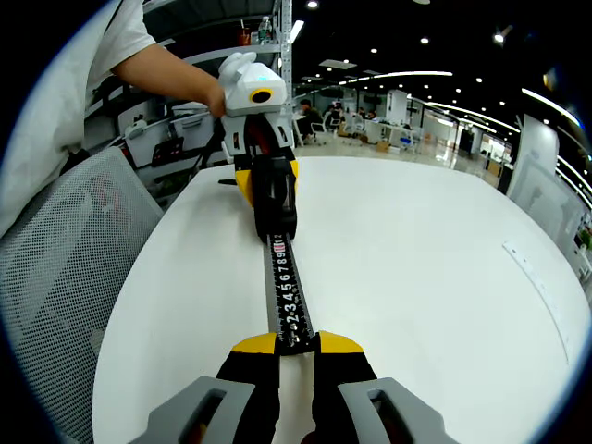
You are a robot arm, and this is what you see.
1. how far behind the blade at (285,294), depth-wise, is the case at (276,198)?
6.2cm
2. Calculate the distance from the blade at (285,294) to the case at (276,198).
10.5cm
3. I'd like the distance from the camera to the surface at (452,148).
374.6cm
